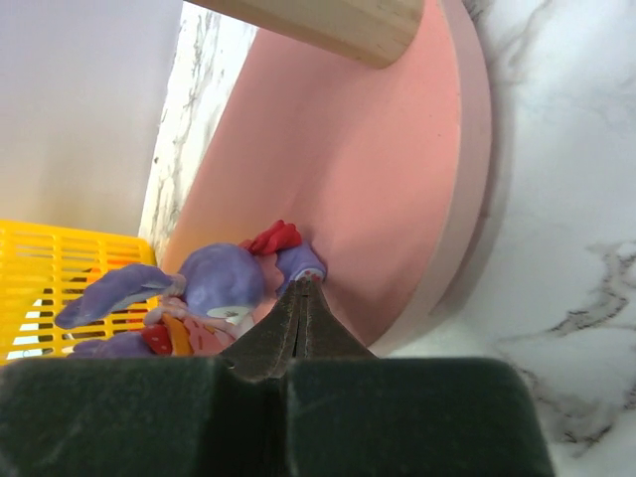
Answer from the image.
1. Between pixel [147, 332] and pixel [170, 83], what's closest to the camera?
pixel [147, 332]
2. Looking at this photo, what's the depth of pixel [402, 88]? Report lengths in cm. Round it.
12
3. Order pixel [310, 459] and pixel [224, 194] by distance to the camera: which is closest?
pixel [310, 459]
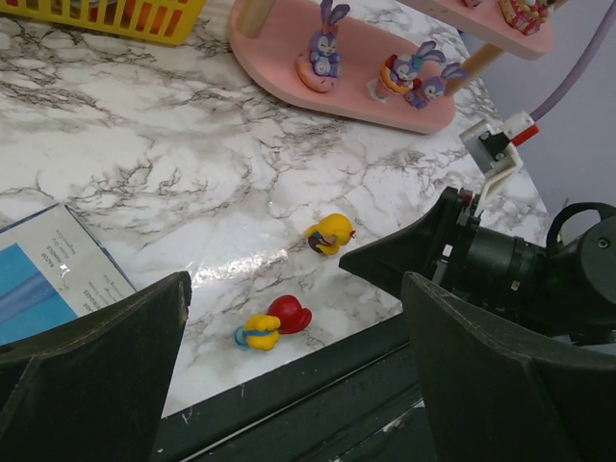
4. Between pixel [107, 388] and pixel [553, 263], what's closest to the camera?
pixel [107, 388]
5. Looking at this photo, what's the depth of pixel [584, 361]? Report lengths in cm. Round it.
6
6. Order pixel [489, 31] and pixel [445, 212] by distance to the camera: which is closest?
pixel [445, 212]
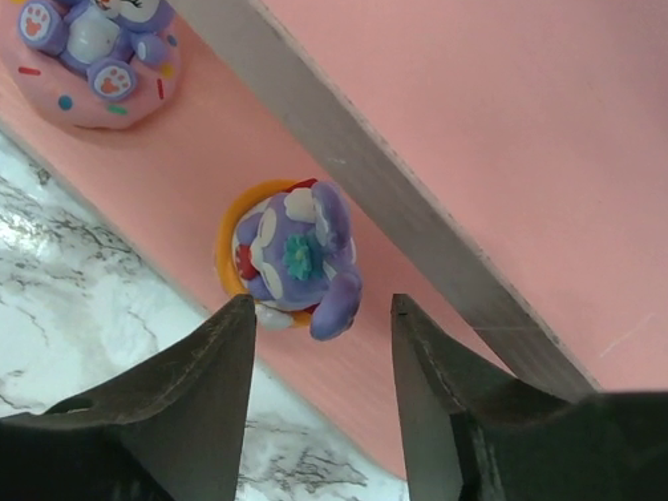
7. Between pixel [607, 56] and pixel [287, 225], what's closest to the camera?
pixel [607, 56]
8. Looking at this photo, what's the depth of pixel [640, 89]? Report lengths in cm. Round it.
8
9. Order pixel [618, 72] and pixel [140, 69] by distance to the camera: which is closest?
pixel [618, 72]
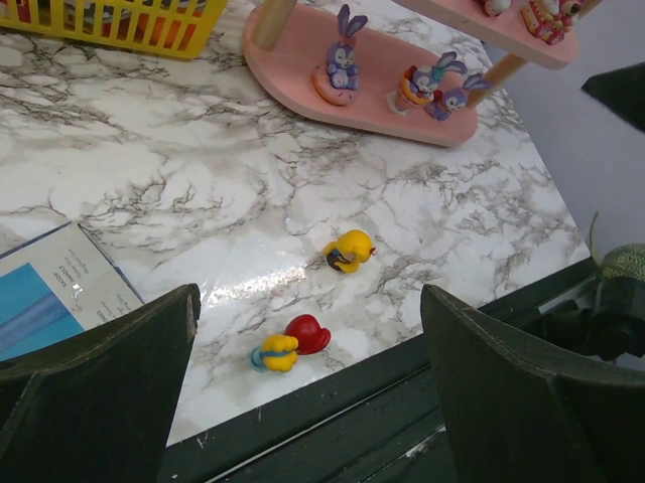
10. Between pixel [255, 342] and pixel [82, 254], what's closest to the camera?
pixel [82, 254]
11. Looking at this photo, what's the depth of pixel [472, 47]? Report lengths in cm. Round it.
80
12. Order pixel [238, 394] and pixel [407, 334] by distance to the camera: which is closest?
pixel [238, 394]
